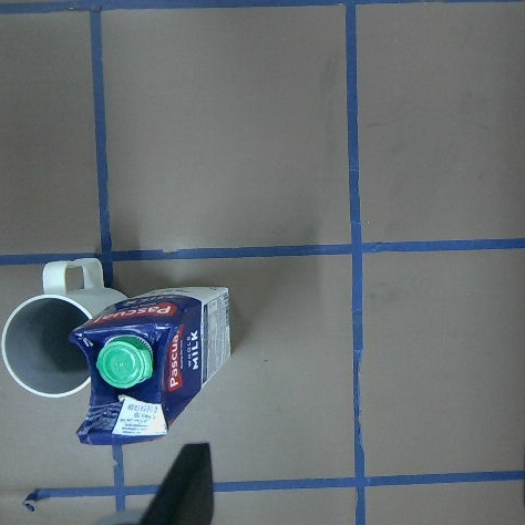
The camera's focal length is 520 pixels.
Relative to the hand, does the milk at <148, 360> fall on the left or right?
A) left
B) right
A)
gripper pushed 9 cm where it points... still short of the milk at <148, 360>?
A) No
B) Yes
B)
